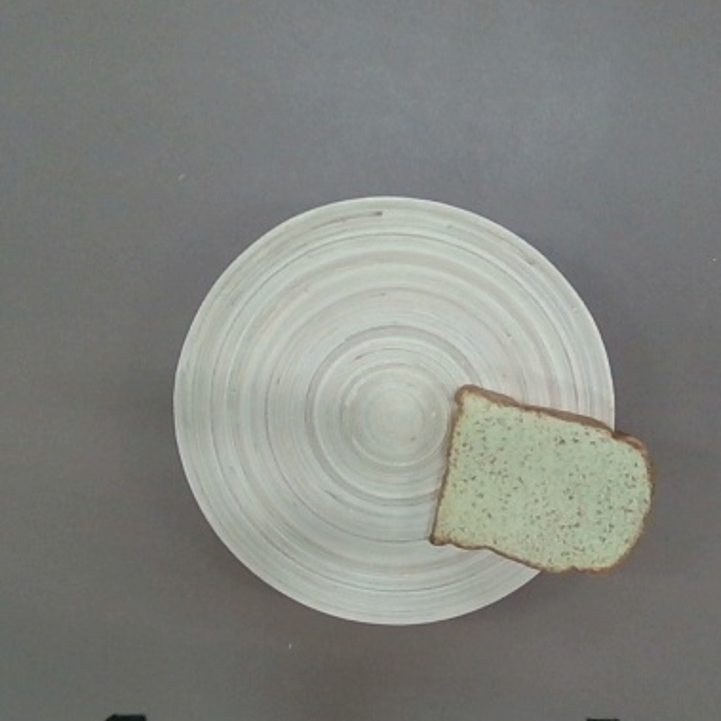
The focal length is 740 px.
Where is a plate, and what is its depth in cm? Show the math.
Position in the image: (331, 345)
Opposite edges: (289, 593), (482, 218)
Span in the image = sqrt((482 - 289)^2 + (593 - 218)^2) = 422 px
Actual span ≈ 29.7 cm
Depth = focal length * actual span / span in the image = 740 * 29.7 / 422 = 52.1 cm
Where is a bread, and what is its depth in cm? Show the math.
Position in the image: (548, 487)
Opposite edges: (447, 463), (647, 511)
Span in the image = sqrt((647 - 447)^2 + (511 - 463)^2) = 206 px
Actual span ≈ 13.9 cm
Depth = focal length * actual span / span in the image = 740 * 13.9 / 206 = 49.9 cm
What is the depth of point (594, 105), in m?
0.482
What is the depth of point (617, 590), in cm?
58.1
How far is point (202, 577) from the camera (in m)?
0.583
